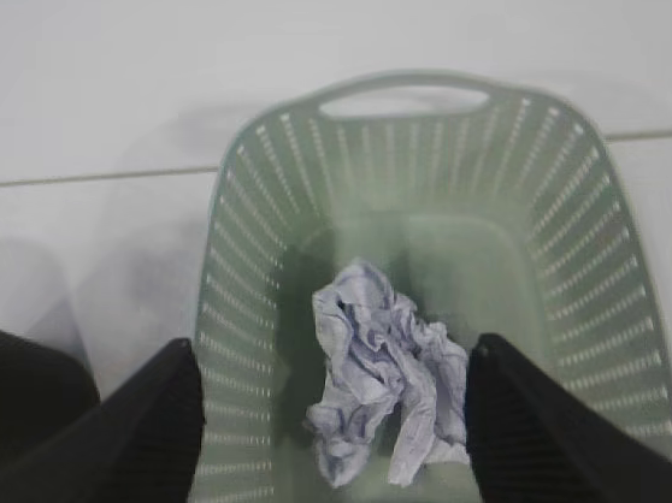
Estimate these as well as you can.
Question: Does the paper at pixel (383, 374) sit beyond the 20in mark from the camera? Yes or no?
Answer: no

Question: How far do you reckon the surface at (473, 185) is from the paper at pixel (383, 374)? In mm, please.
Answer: approx. 103mm

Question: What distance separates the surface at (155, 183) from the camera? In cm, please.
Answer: approx. 33cm

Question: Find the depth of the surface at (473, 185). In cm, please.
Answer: approx. 29cm

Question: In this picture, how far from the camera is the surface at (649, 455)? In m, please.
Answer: approx. 0.08m

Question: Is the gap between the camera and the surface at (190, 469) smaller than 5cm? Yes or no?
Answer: no

